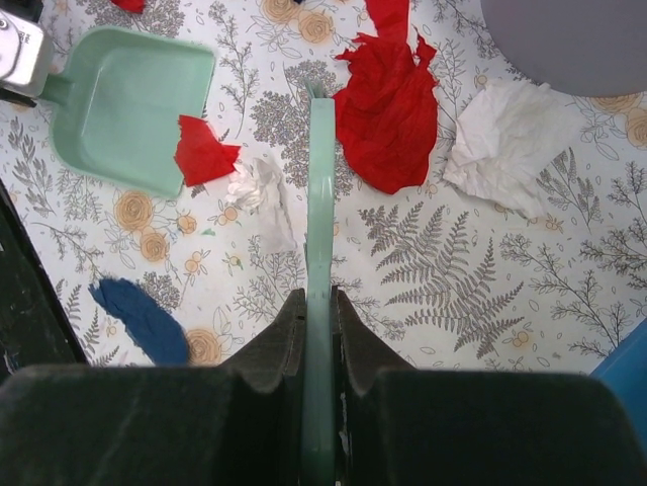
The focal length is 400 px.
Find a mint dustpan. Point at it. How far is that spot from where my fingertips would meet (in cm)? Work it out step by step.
Where the fingertips would meet: pixel (320, 298), depth ≈ 14.9 cm
Mint dustpan: pixel (126, 83), depth ≈ 38.4 cm
Ahead = object depth - fingertip depth = 38.4 - 14.9 = 23.5 cm
Right of the fingertips ≈ -19.1 cm
Down from the fingertips ≈ -17.9 cm
Distance = √(ahead² + right² + down²) = √(23.5² + (-19.1)² + (-17.9)²) = 35.2 cm
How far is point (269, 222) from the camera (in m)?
0.345
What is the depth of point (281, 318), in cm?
11.0
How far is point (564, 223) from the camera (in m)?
0.315
